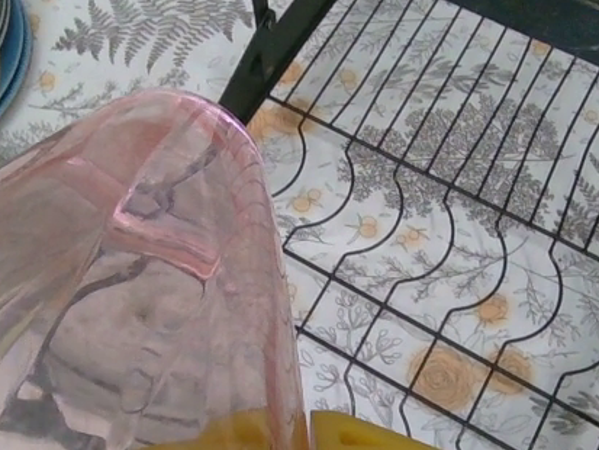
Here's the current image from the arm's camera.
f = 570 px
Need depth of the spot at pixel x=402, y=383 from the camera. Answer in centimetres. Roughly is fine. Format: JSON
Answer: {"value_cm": 35}
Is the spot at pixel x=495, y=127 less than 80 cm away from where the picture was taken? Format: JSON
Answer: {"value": true}
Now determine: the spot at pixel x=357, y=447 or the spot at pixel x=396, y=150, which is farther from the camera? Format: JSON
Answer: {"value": "spot at pixel x=396, y=150"}
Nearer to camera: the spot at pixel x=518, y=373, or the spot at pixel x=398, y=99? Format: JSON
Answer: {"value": "spot at pixel x=518, y=373"}
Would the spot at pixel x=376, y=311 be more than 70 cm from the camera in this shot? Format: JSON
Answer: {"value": false}
